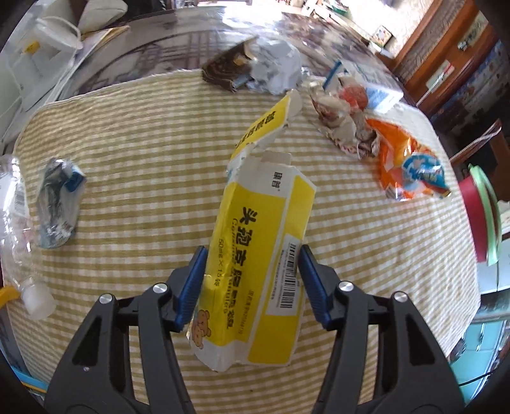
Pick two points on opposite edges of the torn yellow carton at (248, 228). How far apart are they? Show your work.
Real size ~ 4.7 cm
Edge pixels: (216, 221), (301, 241)
Size in pixels = sqrt((301 - 216)**2 + (241 - 221)**2) = 87 px
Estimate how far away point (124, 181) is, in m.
0.135
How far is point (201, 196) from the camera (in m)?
0.141
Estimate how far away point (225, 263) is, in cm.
9.0
